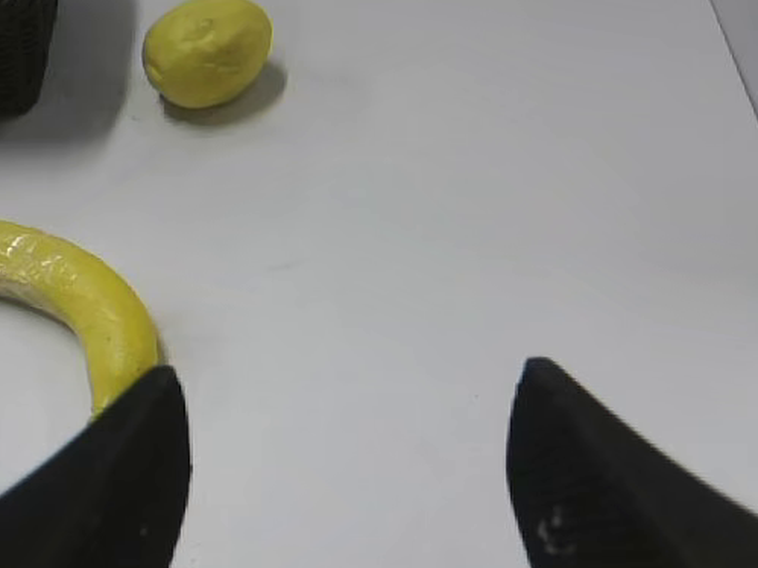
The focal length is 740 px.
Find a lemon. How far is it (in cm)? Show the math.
Position in the image: (208, 49)
Opposite edges: (143, 52), (271, 52)
Apparent span = 271 - 143 = 128 px
Physical span ~ 8.2 cm
Distance from the camera = focal length * physical span / apparent span = 740 * 8.2 / 128 = 47.4 cm
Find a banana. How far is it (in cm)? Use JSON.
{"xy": [32, 290], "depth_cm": 37.5}
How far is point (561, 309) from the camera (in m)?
0.418
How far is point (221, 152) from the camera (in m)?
0.486
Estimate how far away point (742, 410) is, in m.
0.381
